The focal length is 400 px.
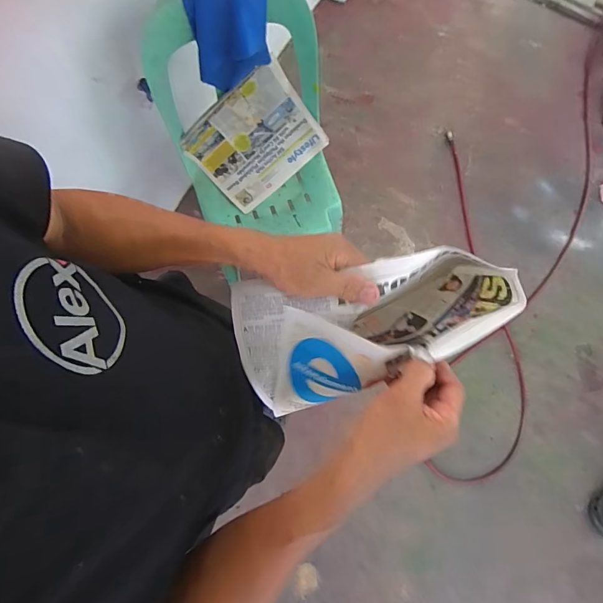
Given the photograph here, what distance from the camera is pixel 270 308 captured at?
0.447 m

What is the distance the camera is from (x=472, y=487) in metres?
1.405

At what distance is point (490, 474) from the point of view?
1403 mm

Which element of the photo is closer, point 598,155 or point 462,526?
point 462,526

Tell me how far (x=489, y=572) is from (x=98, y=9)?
1.911 m

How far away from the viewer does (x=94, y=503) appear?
22.6 cm

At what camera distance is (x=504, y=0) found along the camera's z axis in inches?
67.75

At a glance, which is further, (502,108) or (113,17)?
(502,108)

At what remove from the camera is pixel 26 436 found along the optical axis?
193 mm

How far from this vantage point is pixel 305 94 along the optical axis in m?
1.066

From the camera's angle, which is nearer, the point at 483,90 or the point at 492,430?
the point at 492,430

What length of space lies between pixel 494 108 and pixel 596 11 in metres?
0.672

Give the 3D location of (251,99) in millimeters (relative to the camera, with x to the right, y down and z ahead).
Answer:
(-133, -543, 1069)

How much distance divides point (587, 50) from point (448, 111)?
675mm

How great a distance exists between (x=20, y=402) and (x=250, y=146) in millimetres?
1064

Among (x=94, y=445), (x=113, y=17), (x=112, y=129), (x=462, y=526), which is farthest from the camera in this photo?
(x=462, y=526)

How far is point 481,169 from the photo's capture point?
5.332ft

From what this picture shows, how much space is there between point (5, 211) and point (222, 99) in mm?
901

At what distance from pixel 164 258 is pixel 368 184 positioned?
1295mm

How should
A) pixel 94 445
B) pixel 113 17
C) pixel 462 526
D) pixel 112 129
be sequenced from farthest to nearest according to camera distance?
1. pixel 462 526
2. pixel 112 129
3. pixel 113 17
4. pixel 94 445

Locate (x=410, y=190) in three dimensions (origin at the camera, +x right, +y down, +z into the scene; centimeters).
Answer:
(43.6, -44.1, 158.7)

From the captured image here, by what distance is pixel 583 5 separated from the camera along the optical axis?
172.4 cm

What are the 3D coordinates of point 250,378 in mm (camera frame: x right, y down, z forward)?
(-63, 96, 495)
